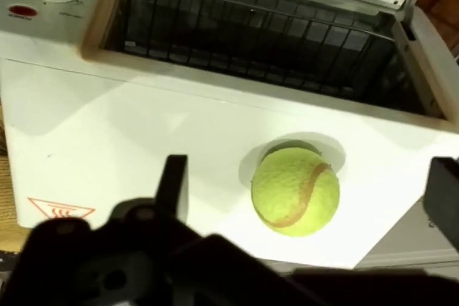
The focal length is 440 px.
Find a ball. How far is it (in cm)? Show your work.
Location: (295, 193)
Edge pixels: (252, 177), (337, 206)
Size in the image = √((337 − 252)² + (206 − 177)²) = 90 px
Real size ≈ 6.3 cm
Depth = focal length × real size / size in the image = 440 × 6.3 / 90 = 30.8 cm
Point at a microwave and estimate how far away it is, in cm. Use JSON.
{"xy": [91, 129], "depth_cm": 31.9}
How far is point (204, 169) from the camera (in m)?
0.351
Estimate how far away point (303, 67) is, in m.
0.502
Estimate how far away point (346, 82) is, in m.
0.506
